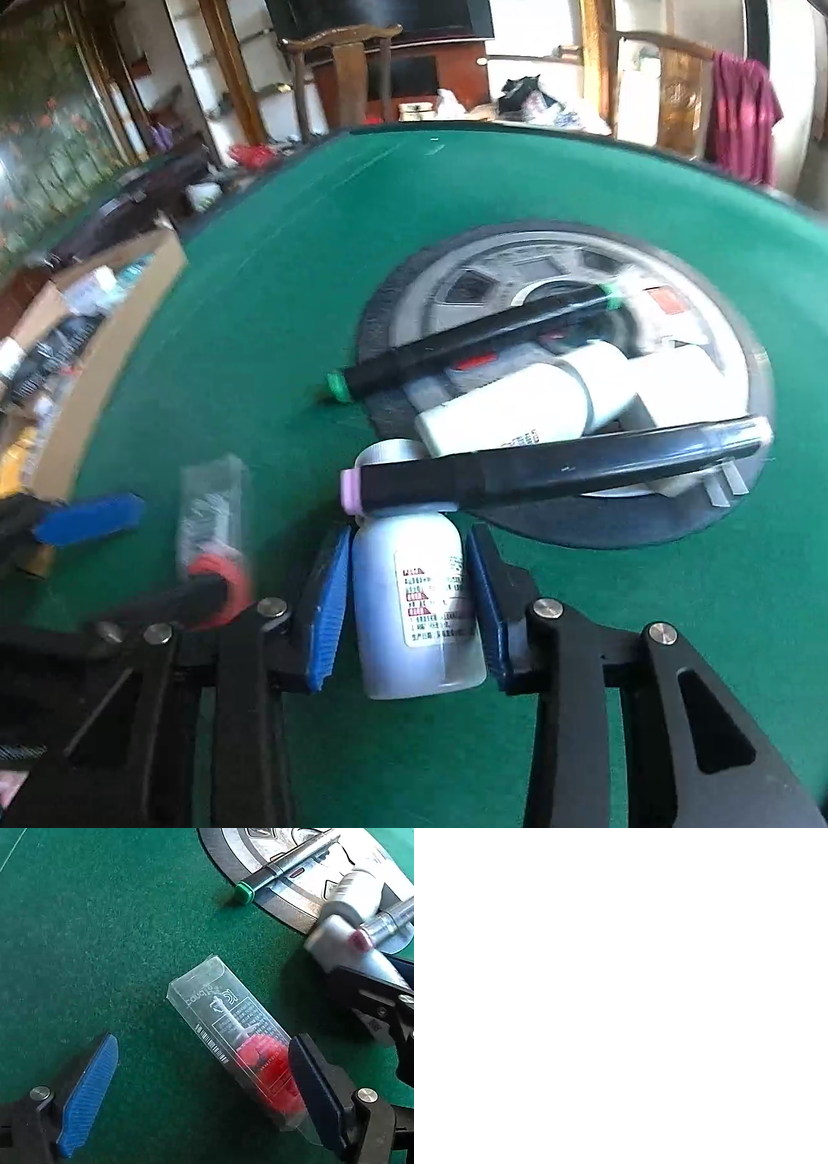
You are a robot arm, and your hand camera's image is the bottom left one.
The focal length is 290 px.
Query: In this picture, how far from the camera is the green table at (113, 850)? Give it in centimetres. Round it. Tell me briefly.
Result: The camera is separated from the green table at (113, 850) by 17 centimetres.
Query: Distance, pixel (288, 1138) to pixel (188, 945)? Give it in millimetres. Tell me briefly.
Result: In the real scene, pixel (288, 1138) and pixel (188, 945) are separated by 113 millimetres, point to point.
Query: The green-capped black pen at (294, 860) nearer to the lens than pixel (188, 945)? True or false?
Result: false
